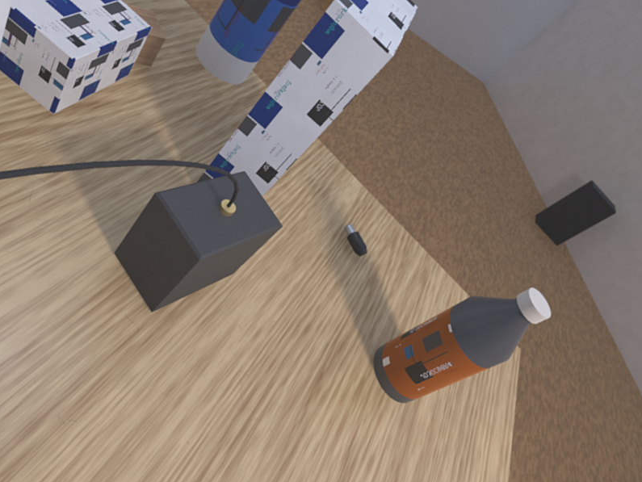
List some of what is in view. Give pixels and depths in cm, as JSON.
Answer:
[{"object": "plug", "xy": [355, 241], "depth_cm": 61.2}, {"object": "bottle", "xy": [456, 344], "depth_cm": 45.7}, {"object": "box", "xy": [314, 87], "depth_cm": 40.4}]

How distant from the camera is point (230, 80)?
0.64 meters

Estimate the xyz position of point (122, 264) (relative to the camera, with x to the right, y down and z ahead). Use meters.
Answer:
(-0.167, 0.020, 0.406)

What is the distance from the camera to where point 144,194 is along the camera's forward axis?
0.46 m

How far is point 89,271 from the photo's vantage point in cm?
38.8

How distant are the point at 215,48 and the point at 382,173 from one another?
5.652 feet

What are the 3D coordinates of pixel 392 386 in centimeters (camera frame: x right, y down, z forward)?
(7.6, 15.5, 51.4)

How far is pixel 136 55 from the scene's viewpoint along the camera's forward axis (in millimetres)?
510

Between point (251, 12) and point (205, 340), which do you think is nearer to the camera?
point (205, 340)

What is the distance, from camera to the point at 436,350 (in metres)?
0.47

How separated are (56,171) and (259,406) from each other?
0.927ft

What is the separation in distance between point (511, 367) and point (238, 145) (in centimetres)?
52.0

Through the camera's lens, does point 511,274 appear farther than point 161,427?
Yes

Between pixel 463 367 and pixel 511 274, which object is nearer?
pixel 463 367

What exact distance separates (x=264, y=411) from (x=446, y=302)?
36.3 cm

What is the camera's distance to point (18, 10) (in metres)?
0.39

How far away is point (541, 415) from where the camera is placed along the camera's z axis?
2.03 metres

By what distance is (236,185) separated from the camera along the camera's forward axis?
348mm
